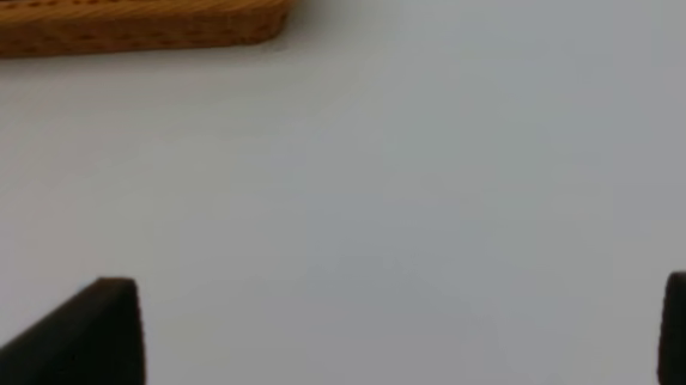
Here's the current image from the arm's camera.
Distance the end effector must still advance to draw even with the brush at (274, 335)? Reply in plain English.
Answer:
I can't answer that: there isn't a brush in the photo.
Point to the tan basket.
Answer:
(155, 26)
